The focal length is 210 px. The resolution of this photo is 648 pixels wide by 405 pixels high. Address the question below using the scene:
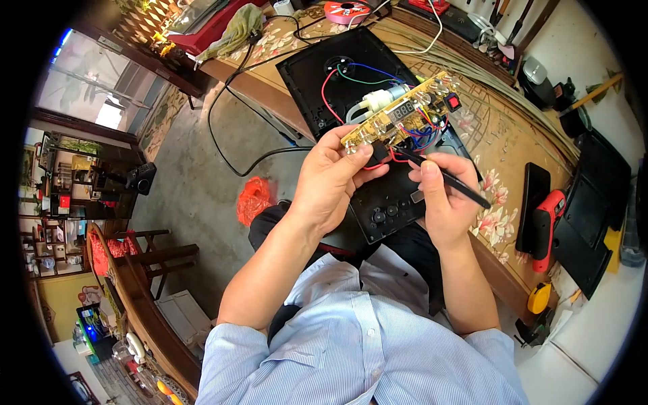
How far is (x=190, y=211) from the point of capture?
1236 millimetres

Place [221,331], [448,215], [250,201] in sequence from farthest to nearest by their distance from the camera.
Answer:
[250,201]
[221,331]
[448,215]

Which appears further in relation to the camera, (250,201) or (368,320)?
(250,201)

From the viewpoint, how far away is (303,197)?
21.9 centimetres

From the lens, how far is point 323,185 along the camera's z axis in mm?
212

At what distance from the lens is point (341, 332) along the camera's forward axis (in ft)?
0.870

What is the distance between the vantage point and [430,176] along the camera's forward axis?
0.189m

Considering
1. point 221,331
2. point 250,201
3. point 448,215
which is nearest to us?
point 448,215

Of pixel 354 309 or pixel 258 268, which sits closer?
pixel 258 268

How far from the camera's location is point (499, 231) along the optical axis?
27.5cm

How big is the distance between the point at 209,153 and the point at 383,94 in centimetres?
137.9

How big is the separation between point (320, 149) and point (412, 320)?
0.270 meters

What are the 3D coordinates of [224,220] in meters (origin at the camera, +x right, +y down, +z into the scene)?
(-0.707, 0.087, 1.174)

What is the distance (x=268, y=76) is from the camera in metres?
0.352

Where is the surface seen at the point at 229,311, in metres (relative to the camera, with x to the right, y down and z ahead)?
(-0.155, 0.150, 0.243)

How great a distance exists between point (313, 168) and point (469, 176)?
6.52 inches

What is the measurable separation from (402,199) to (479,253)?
16.8cm

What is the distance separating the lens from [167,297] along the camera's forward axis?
1.050m

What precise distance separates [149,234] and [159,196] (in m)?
0.374

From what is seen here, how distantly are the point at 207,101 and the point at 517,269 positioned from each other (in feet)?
6.302

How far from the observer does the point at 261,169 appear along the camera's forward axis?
1105 millimetres

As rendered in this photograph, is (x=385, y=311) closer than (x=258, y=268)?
No

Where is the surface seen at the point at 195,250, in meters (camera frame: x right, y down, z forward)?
(-0.993, 0.307, 1.195)
